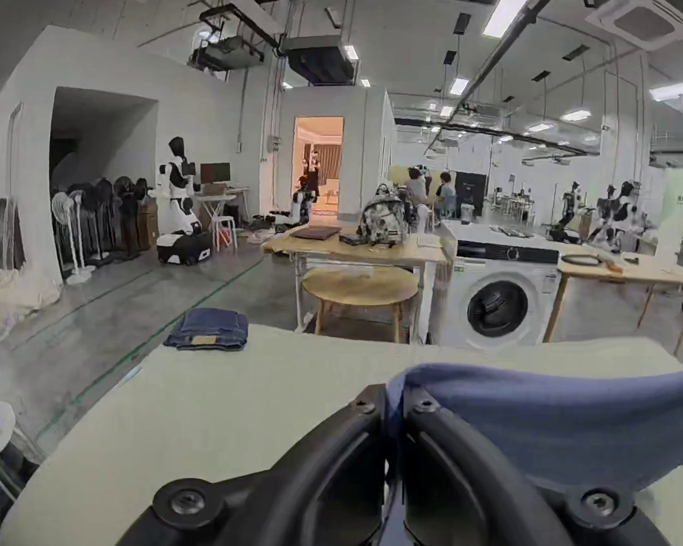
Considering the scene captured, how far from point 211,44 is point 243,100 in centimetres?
149.9

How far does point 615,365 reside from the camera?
0.653 m

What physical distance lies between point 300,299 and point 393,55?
28.459 feet

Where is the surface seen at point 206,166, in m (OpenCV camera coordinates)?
(-2.458, -1.819, 4.538)

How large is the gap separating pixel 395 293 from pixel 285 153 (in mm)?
5446

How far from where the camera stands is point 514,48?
196.67 inches

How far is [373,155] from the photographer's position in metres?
5.774

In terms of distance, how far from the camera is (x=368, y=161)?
5826 mm

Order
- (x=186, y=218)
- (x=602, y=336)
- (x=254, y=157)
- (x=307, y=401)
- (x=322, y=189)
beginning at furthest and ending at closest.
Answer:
(x=322, y=189), (x=254, y=157), (x=186, y=218), (x=602, y=336), (x=307, y=401)

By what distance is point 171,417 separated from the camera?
571 mm

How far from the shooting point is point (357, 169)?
5913 millimetres

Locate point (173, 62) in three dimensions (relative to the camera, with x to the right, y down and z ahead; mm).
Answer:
(-2989, -3376, 3417)

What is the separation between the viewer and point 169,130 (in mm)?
3887

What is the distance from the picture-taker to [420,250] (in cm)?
145.5

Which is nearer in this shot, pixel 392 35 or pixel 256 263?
pixel 256 263

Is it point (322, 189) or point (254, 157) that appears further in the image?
point (322, 189)

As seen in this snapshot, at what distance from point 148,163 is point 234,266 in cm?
251.3

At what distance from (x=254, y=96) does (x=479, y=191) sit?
20.548 feet

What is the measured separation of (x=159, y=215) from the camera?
405.1 centimetres

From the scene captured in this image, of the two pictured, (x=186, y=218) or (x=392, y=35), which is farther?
(x=392, y=35)

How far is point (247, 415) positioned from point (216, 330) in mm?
370

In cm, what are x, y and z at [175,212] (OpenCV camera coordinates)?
(-210.6, -71.3, 319.6)

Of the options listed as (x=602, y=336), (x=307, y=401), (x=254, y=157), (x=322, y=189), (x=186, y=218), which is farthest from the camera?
(x=322, y=189)
